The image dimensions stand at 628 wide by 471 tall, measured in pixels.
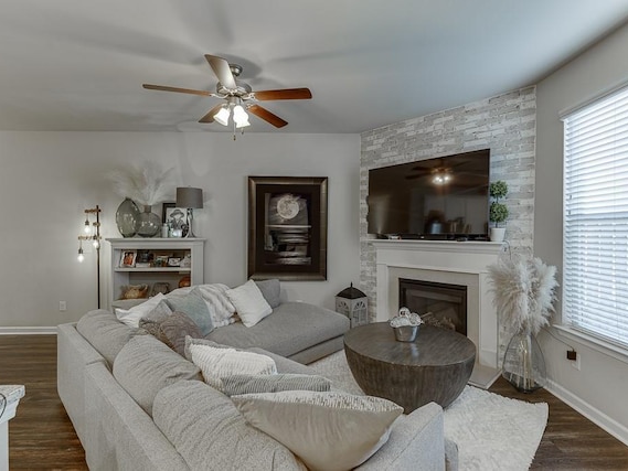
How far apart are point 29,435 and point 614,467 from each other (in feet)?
11.8

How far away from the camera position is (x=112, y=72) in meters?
3.02

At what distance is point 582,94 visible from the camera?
8.56ft

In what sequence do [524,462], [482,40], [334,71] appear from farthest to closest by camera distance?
[334,71]
[482,40]
[524,462]

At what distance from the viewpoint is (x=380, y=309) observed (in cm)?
444

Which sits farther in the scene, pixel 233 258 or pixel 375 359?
pixel 233 258

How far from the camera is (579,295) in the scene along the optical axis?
2.67 meters

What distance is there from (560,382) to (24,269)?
20.4 ft

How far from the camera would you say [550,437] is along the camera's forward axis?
2227 millimetres

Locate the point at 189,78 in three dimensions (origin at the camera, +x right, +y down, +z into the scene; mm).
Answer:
(-1101, -1389, 3132)

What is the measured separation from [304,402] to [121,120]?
442 cm

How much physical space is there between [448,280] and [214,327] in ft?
8.11

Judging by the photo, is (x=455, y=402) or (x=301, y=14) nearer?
(x=301, y=14)

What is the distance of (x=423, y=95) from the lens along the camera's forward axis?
346 cm

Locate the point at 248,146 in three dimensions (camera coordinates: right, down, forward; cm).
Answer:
(-89, -123, 484)

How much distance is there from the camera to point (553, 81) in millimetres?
2916

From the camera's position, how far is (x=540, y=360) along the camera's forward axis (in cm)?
289

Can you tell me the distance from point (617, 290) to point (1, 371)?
5252 mm

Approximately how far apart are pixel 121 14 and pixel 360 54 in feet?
5.31

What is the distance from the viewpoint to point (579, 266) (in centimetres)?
268

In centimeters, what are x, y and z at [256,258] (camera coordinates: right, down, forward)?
(-77, 31, 475)

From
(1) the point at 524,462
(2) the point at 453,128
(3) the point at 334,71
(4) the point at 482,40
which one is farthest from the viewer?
(2) the point at 453,128
